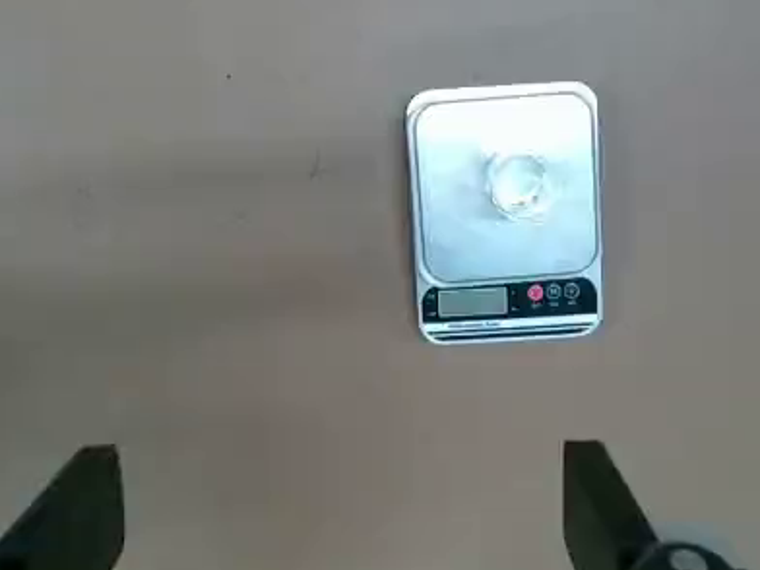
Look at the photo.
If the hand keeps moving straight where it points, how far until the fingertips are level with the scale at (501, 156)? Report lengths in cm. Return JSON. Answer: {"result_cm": 42}
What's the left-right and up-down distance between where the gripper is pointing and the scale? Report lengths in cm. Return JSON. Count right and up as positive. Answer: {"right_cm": 9, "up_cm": 3}
